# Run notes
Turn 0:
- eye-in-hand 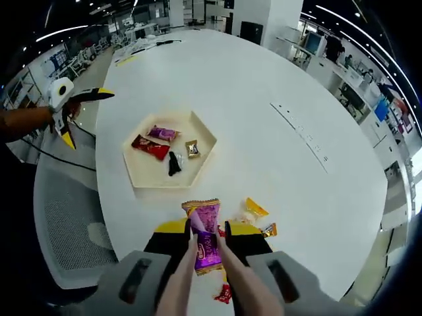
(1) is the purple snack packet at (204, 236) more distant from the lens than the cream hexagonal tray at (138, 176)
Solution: No.
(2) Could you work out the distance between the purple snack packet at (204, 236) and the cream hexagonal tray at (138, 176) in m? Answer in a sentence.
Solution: The purple snack packet at (204, 236) and the cream hexagonal tray at (138, 176) are 0.228 m apart.
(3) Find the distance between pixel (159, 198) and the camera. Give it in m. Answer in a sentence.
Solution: Pixel (159, 198) appears at a camera distance of 0.263 m.
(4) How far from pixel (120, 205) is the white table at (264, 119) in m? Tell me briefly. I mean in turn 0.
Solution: Straight-line distance, the white table at (264, 119) to pixel (120, 205): 0.435 m.
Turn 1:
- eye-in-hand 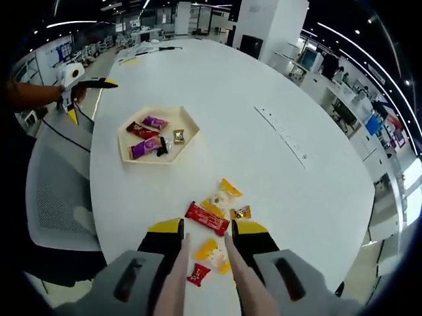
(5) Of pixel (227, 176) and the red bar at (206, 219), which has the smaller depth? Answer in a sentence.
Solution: Of the two, pixel (227, 176) and the red bar at (206, 219), the one nearest the camera is the red bar at (206, 219).
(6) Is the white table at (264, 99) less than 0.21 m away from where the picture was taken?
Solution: No.
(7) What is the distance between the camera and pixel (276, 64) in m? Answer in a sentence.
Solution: The camera is separated from pixel (276, 64) by 2.117 m.
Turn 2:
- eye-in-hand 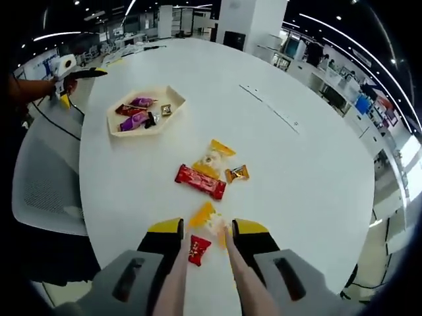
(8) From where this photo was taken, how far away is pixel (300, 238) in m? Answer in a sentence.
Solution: The estimated depth of pixel (300, 238) from the camera is 0.189 m.
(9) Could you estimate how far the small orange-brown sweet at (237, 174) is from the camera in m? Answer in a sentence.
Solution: Relative to the camera, the small orange-brown sweet at (237, 174) sits at a depth of 0.246 m.
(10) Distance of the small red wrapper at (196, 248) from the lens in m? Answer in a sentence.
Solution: The range from the camera to the small red wrapper at (196, 248) is 0.169 m.
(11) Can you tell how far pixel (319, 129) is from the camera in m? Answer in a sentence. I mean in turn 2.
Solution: The estimated depth of pixel (319, 129) from the camera is 0.389 m.
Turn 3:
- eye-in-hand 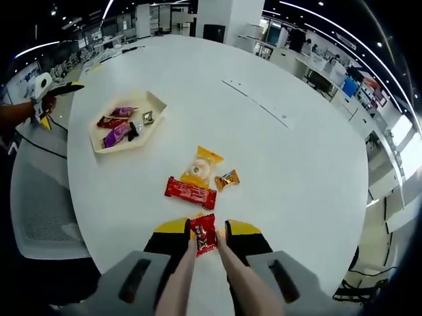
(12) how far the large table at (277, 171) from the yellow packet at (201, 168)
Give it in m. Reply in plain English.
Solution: Straight-line distance, the large table at (277, 171) to the yellow packet at (201, 168): 0.162 m.
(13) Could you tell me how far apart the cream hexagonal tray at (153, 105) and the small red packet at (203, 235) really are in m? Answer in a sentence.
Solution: A straight line from the cream hexagonal tray at (153, 105) to the small red packet at (203, 235) would be 0.334 m long.
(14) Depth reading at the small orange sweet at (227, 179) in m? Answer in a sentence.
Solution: The small orange sweet at (227, 179) has a depth from the camera of 0.242 m.
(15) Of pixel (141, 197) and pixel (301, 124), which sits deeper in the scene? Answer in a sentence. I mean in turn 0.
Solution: Between pixel (141, 197) and pixel (301, 124), the one lying at greater depth is pixel (301, 124).
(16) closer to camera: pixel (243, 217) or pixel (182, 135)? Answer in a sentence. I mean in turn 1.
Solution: Comparing pixel (243, 217) and pixel (182, 135), the smaller distance from the camera belongs to pixel (243, 217).
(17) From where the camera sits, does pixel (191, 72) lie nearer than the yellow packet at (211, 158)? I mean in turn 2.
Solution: No.
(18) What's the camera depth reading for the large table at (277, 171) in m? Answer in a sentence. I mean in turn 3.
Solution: The photo places the large table at (277, 171) at a depth of 0.271 m.
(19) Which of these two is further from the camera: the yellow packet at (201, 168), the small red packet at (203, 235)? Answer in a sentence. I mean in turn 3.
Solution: Comparing the yellow packet at (201, 168) with the small red packet at (203, 235), the object at greater depth is the yellow packet.
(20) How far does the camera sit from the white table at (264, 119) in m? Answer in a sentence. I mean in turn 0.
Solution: The white table at (264, 119) sits 0.375 m from the camera.
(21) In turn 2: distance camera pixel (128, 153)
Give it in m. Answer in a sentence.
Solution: The camera sees pixel (128, 153) at a depth of 0.259 m.
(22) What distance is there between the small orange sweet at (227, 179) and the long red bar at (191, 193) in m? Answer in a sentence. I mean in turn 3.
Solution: The straight-line distance between the small orange sweet at (227, 179) and the long red bar at (191, 193) is 0.068 m.
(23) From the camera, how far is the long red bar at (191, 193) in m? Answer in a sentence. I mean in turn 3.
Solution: The depth at the long red bar at (191, 193) is 0.221 m.
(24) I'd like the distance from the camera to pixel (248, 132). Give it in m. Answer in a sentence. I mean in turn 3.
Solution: Judging by eye, pixel (248, 132) is 0.322 m from the camera.
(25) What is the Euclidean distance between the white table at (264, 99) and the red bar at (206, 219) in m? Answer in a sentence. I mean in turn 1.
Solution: The segment joining the white table at (264, 99) and the red bar at (206, 219) has a length of 0.531 m.
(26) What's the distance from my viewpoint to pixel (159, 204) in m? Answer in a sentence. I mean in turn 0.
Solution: Relative to the camera, pixel (159, 204) sits at a depth of 0.258 m.
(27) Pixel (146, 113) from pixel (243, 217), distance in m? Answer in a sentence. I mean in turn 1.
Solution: Pixel (146, 113) and pixel (243, 217) are 0.381 m apart.
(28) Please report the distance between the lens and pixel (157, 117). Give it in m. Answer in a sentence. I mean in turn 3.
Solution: Pixel (157, 117) has a depth from the camera of 0.283 m.
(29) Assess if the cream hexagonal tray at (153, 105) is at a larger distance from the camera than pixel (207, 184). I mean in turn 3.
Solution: Yes.
